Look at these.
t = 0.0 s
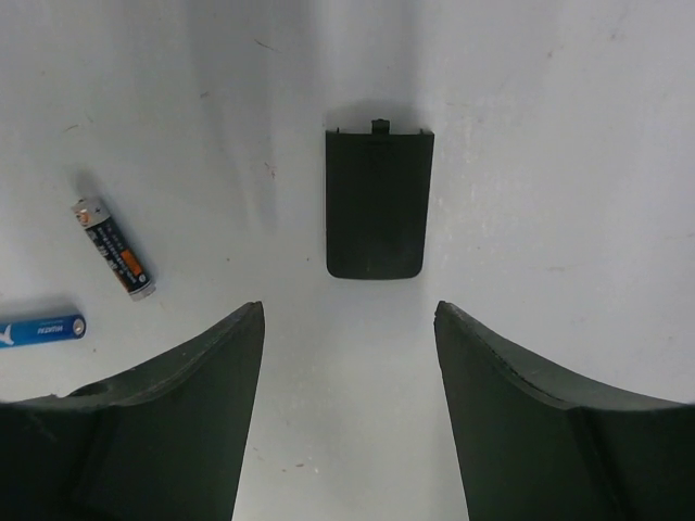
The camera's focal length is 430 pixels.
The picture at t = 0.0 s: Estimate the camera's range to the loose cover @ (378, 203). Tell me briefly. 15.5 cm.
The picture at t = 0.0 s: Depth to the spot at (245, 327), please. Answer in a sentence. The spot at (245, 327) sits about 12.3 cm away.
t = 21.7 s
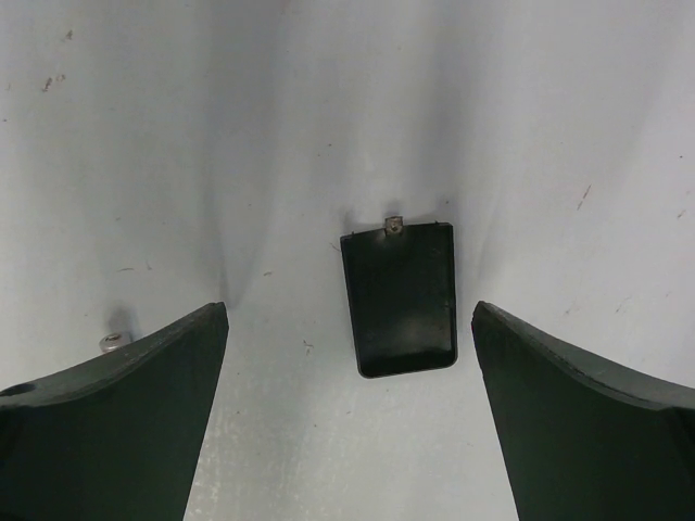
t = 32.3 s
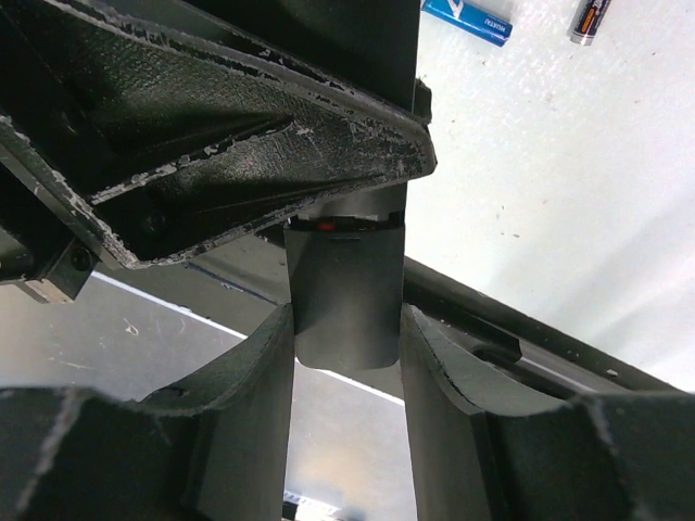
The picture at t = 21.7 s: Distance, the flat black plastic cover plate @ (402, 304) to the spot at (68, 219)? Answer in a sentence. I get 11.8 cm.
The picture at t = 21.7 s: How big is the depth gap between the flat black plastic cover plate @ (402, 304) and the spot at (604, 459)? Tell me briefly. Close to 8.6 cm.
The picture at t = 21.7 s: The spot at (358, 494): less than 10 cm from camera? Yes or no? No
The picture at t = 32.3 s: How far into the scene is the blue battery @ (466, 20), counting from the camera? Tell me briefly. Somewhere near 19.7 cm.
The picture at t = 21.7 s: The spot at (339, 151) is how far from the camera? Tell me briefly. Around 13.9 cm.
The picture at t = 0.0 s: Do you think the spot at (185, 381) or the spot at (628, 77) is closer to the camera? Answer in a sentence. The spot at (185, 381) sits closer.
